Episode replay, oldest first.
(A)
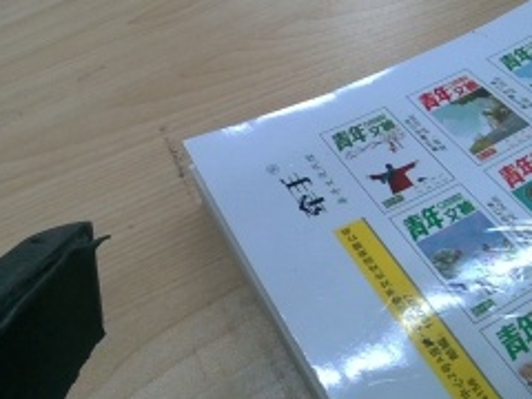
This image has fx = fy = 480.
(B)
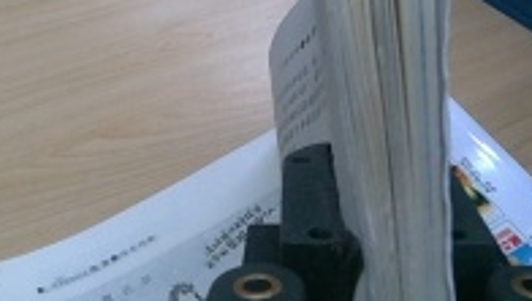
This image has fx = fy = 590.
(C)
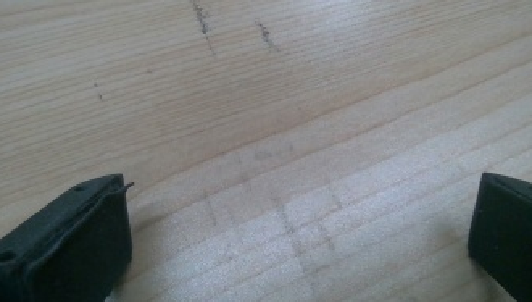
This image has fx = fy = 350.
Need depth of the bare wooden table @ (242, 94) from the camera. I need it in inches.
4.8

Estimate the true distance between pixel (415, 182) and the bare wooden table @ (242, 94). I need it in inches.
2.5

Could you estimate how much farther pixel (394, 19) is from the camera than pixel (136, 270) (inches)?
1.8

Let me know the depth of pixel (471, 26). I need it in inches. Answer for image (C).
5.5

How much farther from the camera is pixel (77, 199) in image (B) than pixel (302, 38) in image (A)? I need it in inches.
1.5

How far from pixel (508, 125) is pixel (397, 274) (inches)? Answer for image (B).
9.4

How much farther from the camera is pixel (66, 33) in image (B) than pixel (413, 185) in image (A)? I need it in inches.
8.0

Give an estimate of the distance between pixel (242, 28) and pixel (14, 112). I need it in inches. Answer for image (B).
5.2

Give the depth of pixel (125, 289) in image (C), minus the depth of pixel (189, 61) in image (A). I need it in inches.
-5.0

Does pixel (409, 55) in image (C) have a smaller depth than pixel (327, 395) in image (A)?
Nope.

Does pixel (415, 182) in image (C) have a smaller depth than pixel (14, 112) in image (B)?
Yep.

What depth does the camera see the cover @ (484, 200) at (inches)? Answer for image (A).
5.3

